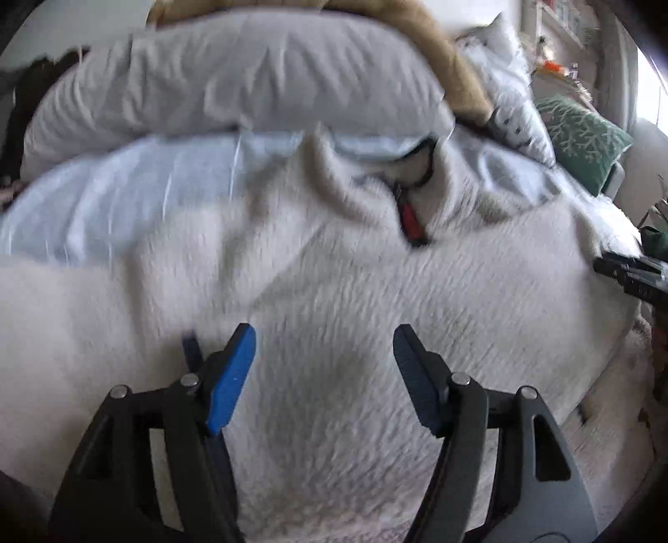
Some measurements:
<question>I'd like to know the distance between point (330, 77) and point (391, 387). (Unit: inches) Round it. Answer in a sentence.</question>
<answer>As the crow flies, point (330, 77) to point (391, 387) is 14 inches.</answer>
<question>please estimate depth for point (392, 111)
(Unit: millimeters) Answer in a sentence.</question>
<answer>The range from the camera to point (392, 111) is 313 millimeters.</answer>
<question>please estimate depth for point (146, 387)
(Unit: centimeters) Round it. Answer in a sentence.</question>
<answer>From where the picture was taken, point (146, 387) is about 12 centimeters away.</answer>
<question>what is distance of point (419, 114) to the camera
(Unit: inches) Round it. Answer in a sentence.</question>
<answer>The distance from the camera to point (419, 114) is 13 inches.</answer>
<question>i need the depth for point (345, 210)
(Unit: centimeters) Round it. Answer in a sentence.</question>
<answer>From the lens, point (345, 210) is about 21 centimeters away.</answer>
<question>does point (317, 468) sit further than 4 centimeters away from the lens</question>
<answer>Yes.</answer>
